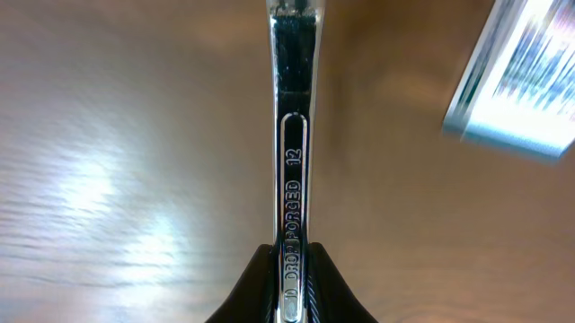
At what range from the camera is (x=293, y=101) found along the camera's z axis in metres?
0.068

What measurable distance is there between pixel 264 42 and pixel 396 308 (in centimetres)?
22.4

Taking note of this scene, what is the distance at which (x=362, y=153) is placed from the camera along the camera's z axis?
18.5cm

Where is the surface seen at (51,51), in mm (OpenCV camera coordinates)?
(-115, -54, 143)

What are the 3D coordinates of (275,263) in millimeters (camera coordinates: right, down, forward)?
(-3, 30, 85)

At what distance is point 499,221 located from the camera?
219 mm

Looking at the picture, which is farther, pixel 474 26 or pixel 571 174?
pixel 571 174

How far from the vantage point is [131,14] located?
142 mm

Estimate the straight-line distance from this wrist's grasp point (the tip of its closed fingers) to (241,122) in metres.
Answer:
0.095

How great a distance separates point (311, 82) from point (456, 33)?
0.148 meters

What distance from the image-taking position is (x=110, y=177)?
0.168 metres

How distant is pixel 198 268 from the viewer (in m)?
0.197

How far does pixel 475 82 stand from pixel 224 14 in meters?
0.145

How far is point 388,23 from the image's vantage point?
0.160 meters

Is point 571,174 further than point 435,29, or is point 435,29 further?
point 571,174

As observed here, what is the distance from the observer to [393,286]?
227 mm

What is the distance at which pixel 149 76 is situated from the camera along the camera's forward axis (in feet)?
0.501

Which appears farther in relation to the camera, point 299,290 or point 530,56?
point 530,56

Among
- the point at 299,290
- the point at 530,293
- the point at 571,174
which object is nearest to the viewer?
the point at 299,290

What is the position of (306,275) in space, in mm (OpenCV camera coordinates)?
(6, 34, 85)

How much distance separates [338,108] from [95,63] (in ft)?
0.432

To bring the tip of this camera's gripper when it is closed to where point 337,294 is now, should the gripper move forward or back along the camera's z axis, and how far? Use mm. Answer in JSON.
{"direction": "back", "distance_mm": 34}

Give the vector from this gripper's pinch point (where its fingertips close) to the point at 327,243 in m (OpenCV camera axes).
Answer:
(0.030, 0.024, 0.109)

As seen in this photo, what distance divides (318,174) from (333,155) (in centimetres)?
1.5

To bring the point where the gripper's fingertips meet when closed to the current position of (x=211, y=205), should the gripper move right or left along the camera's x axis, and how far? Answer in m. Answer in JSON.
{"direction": "left", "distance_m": 0.046}

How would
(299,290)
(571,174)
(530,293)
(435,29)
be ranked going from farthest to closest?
1. (530,293)
2. (571,174)
3. (435,29)
4. (299,290)

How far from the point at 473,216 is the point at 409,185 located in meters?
0.063
